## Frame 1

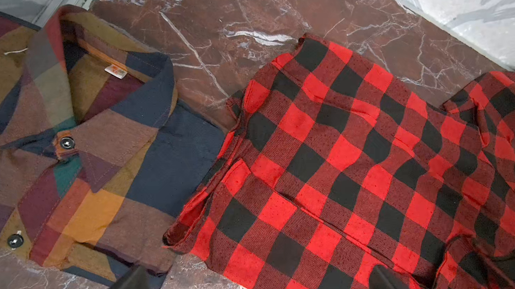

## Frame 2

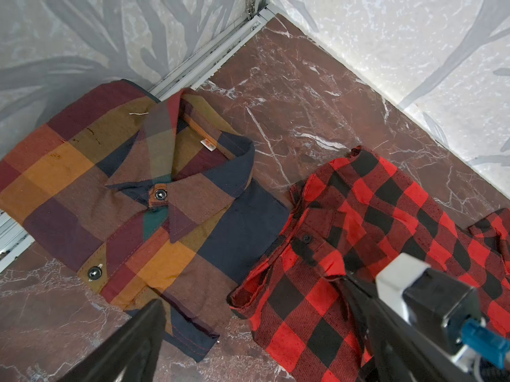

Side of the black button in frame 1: left.
